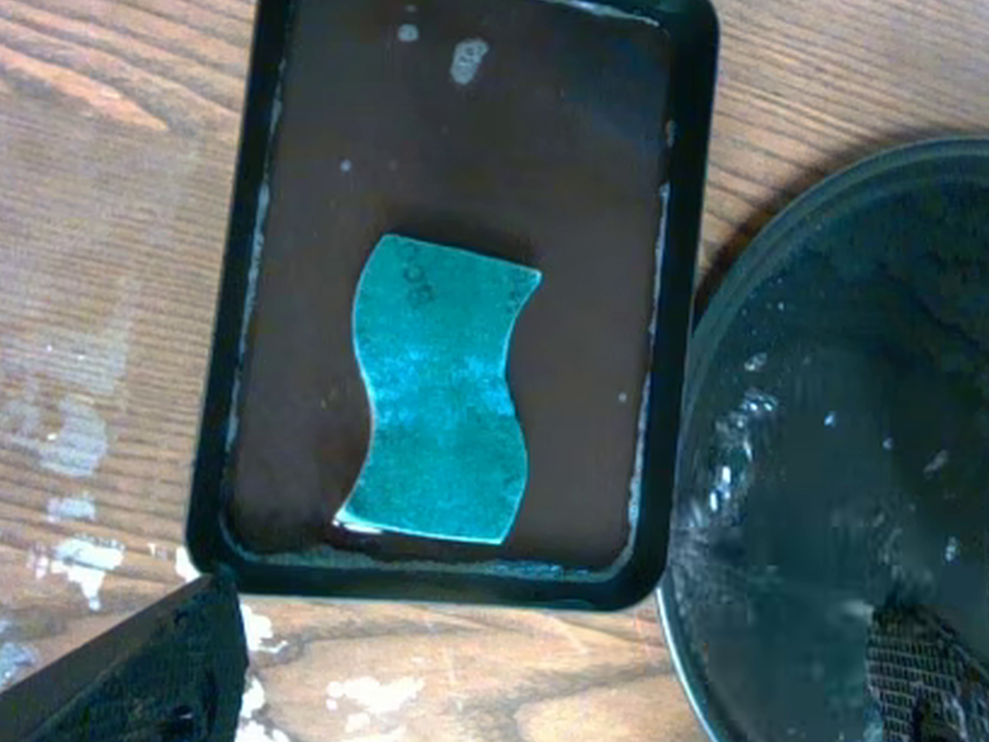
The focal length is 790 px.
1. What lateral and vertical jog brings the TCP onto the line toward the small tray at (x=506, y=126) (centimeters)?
left by 2.4 cm, up by 0.5 cm
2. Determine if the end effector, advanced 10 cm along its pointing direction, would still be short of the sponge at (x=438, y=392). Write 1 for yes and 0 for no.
1
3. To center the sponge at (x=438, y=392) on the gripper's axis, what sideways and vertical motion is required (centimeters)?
left by 5.0 cm, down by 9.1 cm
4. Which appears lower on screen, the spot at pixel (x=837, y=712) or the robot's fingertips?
the spot at pixel (x=837, y=712)
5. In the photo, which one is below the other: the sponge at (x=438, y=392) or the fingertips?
the fingertips
